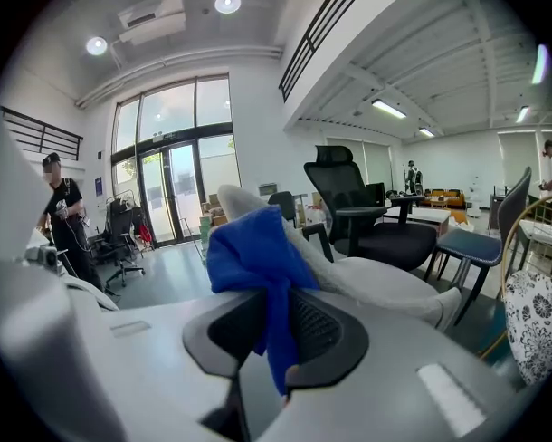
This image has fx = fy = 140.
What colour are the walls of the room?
White
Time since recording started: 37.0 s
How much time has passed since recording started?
37.0 s
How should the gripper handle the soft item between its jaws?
Keep a firm grip on a thick fold of the fabric and move slowly so it doesn't slip or snag.
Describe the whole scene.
A gripper holds a piece of fabric in a bright, high-ceilinged indoor space with white walls and tall glass doors. Several chairs stand around the room, and a person in dark clothes is on the left. Ceiling lights and an upper level with railings are visible above.
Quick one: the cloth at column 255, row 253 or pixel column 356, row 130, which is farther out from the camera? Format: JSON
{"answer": "pixel column 356, row 130"}
